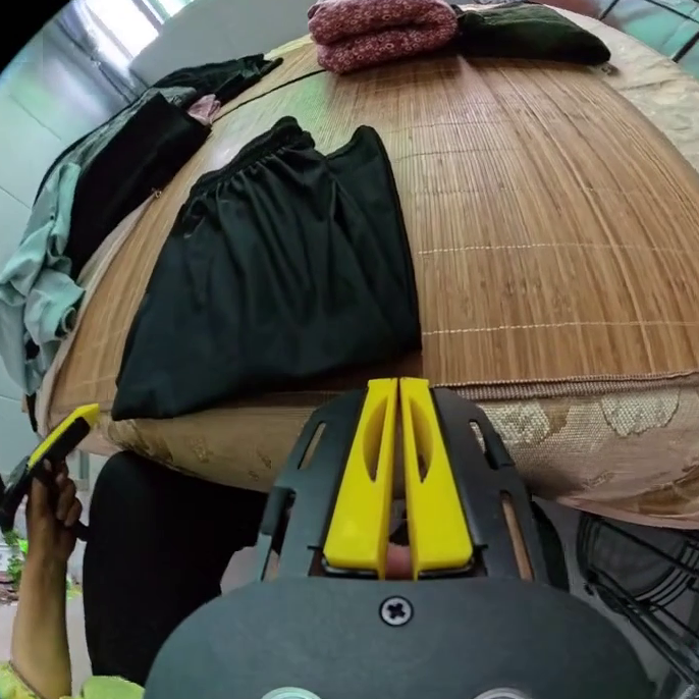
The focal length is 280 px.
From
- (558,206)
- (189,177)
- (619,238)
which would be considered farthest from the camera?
(189,177)

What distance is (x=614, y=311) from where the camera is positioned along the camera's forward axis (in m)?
0.15

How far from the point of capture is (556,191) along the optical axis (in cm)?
20.3

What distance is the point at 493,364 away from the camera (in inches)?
6.79

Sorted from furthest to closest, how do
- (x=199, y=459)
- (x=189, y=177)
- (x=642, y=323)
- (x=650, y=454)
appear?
(x=189, y=177) > (x=199, y=459) > (x=642, y=323) > (x=650, y=454)

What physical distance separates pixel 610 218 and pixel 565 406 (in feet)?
0.62

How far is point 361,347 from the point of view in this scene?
20.5cm

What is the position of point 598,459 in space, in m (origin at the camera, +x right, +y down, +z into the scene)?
(0.165, 0.069, 0.130)

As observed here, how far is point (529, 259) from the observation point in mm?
190

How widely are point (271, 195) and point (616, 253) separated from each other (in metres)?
0.35

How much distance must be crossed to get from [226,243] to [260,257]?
76 mm

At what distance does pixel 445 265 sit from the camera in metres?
0.21

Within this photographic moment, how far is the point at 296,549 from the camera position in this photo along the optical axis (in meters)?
0.06

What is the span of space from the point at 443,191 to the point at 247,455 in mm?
310

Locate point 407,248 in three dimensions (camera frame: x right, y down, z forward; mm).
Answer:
(44, -84, 223)

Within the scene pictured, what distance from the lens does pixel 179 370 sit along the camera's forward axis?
0.911 feet

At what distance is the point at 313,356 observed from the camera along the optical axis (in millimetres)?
217

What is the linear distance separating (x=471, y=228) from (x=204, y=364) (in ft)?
0.90

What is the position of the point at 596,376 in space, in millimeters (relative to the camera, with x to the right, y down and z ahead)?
(162, 12, 140)

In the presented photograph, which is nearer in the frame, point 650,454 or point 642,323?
point 650,454

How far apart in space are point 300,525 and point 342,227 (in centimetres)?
23.9

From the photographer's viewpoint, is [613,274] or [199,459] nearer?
[613,274]
